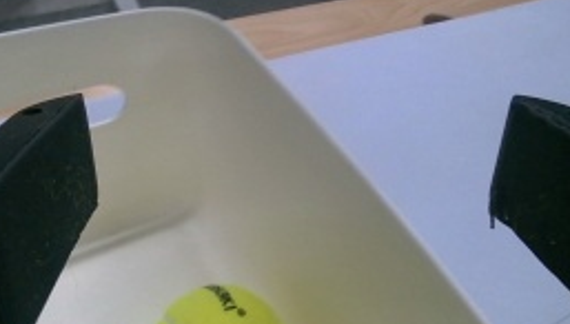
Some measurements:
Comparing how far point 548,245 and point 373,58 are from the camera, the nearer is point 548,245.
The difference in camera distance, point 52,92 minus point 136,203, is -7cm.
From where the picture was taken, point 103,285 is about 28cm away.
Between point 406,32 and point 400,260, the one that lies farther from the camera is point 406,32.
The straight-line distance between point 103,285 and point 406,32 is 39cm.
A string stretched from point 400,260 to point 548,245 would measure 8cm.
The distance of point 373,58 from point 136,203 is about 28cm.
